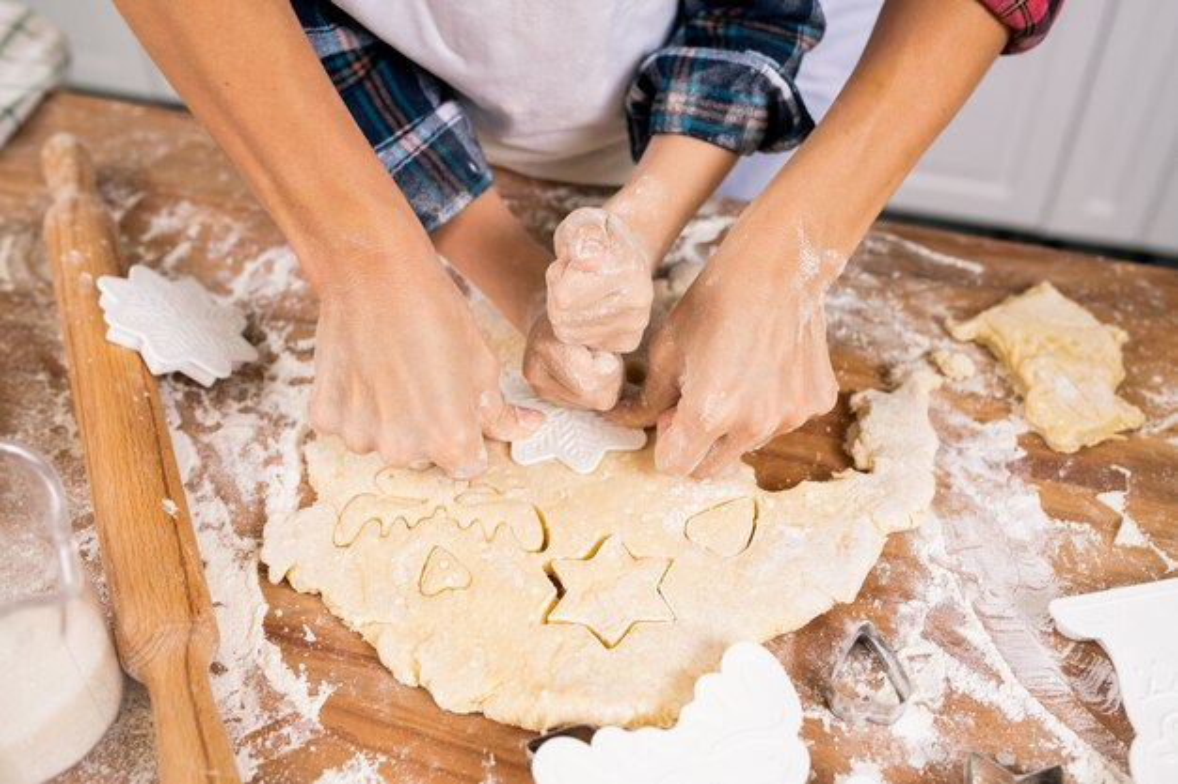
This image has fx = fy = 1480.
does the metal cookie cutter at (870, 702) sit further than 10 inches away from the lens
Options: Yes | No

Yes

Estimate the distance that separates the metal cookie cutter at (870, 702) and point (877, 574).
Options: 3.1 inches | 1.9 inches

3.1 inches

From this vantage point, how far off is point (588, 93)?
Options: 17.1 inches | 32.5 inches

32.5 inches

Estimate depth: point (877, 574).
Options: 17.0 inches | 79.4 inches | 28.5 inches | 47.5 inches

28.5 inches

Straight-line distance, point (125, 427) to point (588, 93)?
Options: 40.0 inches | 26.9 inches | 18.1 inches | 12.2 inches

12.2 inches

Distance of point (125, 427) from the lens?
Options: 29.5 inches | 51.2 inches | 154.3 inches | 88.9 inches

29.5 inches

